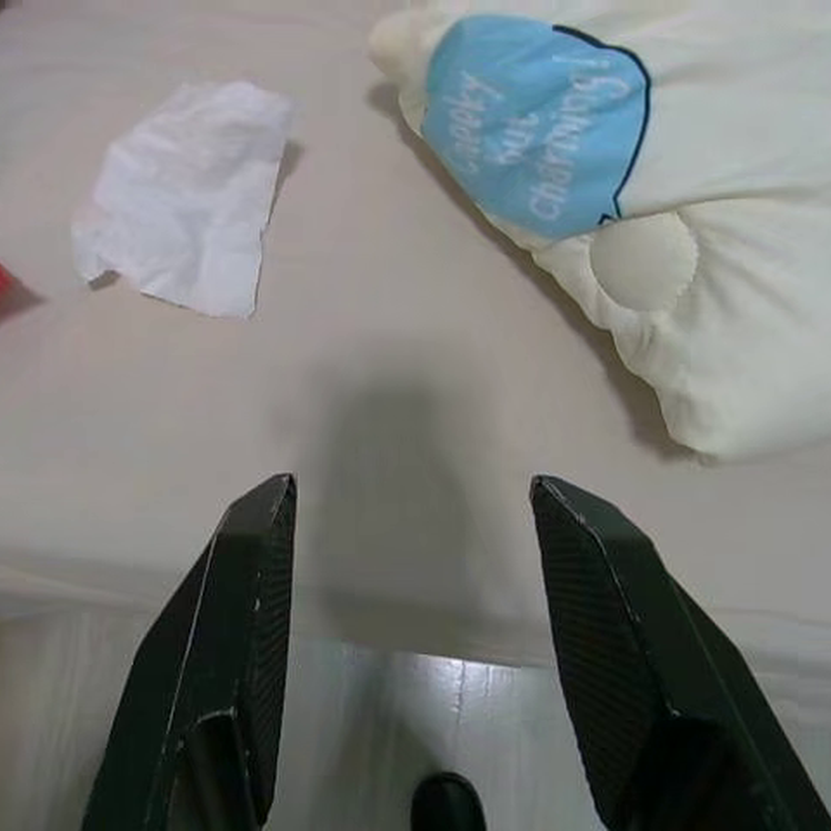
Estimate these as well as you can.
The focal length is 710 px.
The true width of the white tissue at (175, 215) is 7.6 cm.
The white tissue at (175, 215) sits 30.3 cm from the camera.
